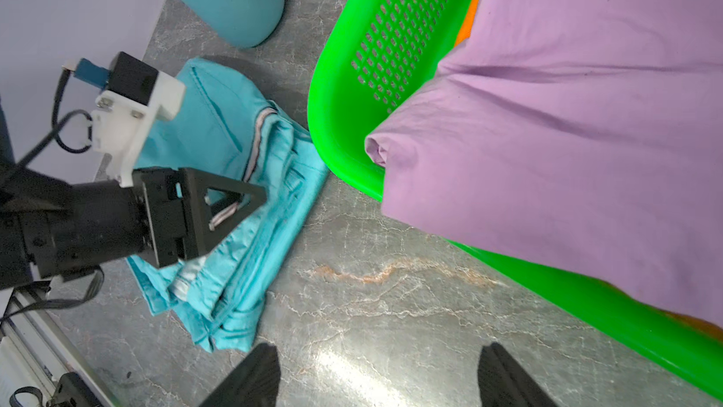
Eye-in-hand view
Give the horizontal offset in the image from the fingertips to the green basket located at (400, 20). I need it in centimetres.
Right by 2.0 centimetres.
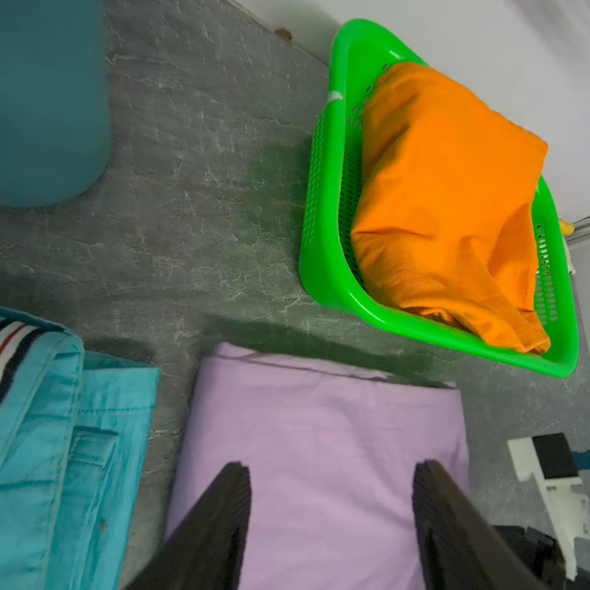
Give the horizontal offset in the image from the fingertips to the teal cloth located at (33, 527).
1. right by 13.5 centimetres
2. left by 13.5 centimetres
2. left by 13.5 centimetres
